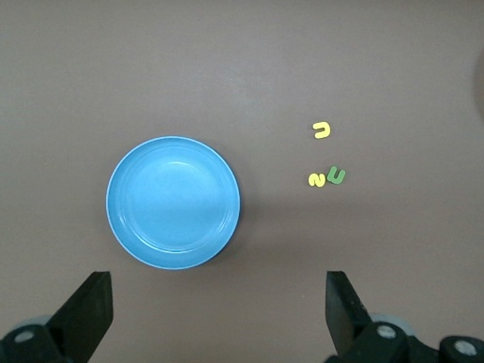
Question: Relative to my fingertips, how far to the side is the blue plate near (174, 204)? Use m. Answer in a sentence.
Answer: The left/right displacement of the blue plate near (174, 204) relative to the tool tip is 0.09m left.

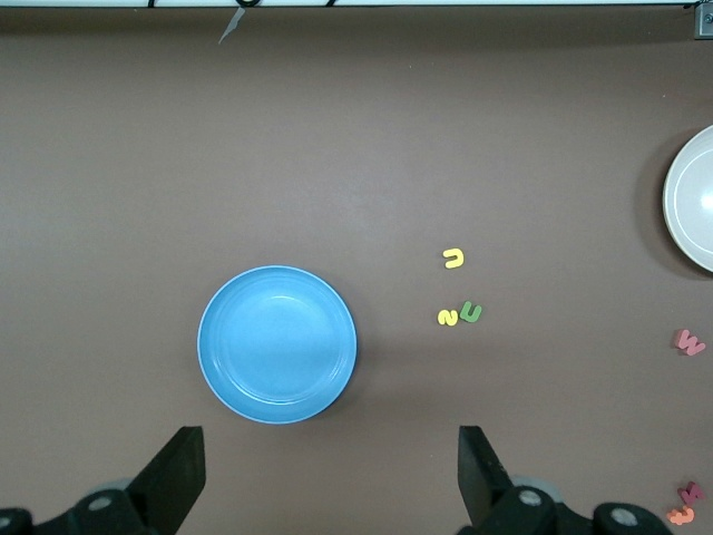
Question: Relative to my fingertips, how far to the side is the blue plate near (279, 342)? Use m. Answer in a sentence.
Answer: The left/right displacement of the blue plate near (279, 342) relative to the tool tip is 0.09m left.

